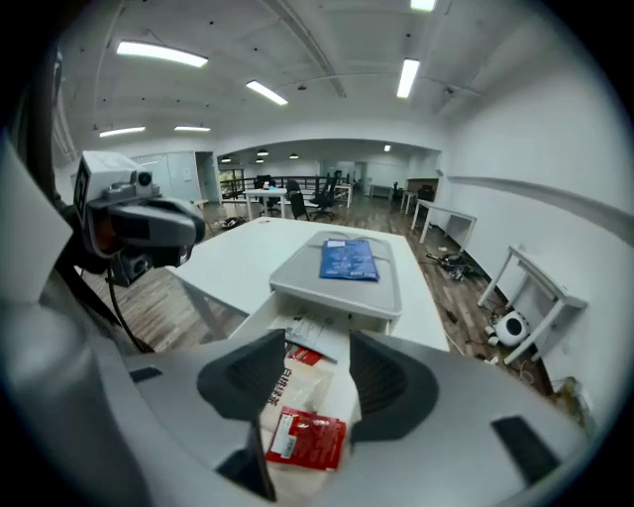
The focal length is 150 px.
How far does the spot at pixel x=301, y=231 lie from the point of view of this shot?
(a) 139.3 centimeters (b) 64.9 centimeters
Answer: b
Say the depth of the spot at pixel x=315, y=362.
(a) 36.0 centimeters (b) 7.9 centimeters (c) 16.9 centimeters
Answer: c
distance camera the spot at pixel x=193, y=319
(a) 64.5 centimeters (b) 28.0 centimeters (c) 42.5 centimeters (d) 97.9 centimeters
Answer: d
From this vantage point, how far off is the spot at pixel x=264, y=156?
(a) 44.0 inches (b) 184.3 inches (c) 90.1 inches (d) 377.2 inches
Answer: b
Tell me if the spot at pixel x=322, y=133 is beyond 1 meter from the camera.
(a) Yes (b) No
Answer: a
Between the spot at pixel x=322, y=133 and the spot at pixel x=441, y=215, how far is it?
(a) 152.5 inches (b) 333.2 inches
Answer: a
